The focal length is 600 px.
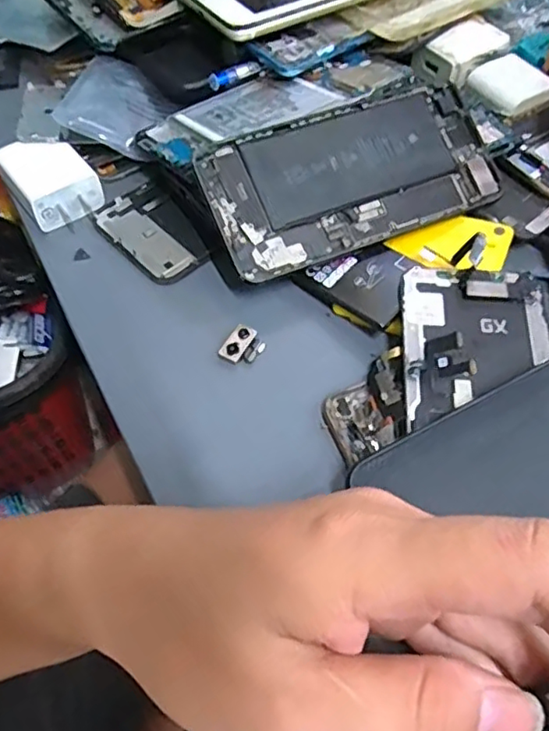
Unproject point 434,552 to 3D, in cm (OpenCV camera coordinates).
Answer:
(3.8, 4.4, 14.3)

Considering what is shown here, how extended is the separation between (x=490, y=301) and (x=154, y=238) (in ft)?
0.584

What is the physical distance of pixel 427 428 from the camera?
0.251m

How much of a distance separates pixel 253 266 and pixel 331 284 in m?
0.041

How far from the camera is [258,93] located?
0.359m

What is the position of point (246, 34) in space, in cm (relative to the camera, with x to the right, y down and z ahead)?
(-1.6, -19.2, 35.3)

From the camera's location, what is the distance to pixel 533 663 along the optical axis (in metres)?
0.179

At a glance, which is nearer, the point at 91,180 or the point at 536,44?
the point at 91,180

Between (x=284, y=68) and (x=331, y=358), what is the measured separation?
185 millimetres

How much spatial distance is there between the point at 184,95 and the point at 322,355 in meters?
0.184

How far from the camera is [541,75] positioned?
1.222ft

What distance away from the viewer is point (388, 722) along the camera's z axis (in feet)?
0.492

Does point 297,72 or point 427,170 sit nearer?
point 427,170

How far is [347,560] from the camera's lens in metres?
0.152

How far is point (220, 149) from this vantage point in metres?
0.306

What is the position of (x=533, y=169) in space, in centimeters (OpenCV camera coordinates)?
(14.6, -11.0, 34.2)

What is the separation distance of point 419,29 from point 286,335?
0.226 m

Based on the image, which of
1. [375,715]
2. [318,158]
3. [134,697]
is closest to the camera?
[375,715]

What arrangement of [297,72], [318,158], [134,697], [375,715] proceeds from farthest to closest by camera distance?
[134,697] → [297,72] → [318,158] → [375,715]

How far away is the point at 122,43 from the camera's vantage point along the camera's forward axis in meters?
0.372

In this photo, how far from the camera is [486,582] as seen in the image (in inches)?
5.32

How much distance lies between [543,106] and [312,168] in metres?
0.160
